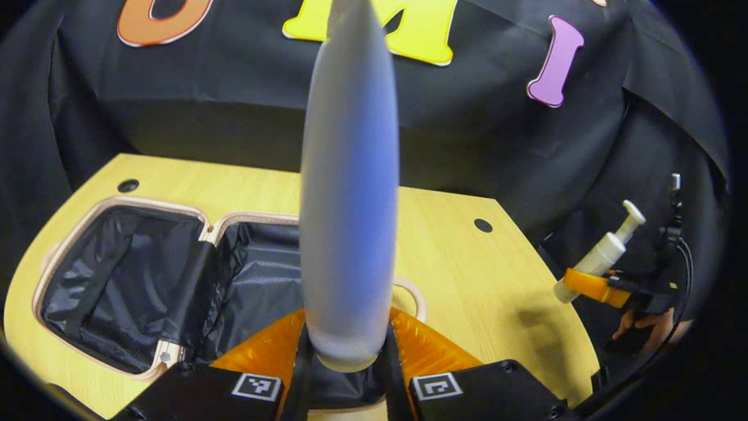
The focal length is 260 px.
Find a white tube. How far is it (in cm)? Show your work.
Pixel: (349, 212)
Endpoints: (301, 152), (399, 156)
Size in the image = √((399 - 301)² + (156 - 152)²) = 98 px
Real size ≈ 2.8 cm
Depth = focal length × real size / size in the image = 260 × 2.8 / 98 = 7.4 cm
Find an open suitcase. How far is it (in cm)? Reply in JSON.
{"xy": [157, 286], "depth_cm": 21.8}
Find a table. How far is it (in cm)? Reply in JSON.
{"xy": [477, 277], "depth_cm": 41.7}
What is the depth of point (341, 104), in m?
0.065
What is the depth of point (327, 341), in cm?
8.8
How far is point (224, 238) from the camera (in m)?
0.310
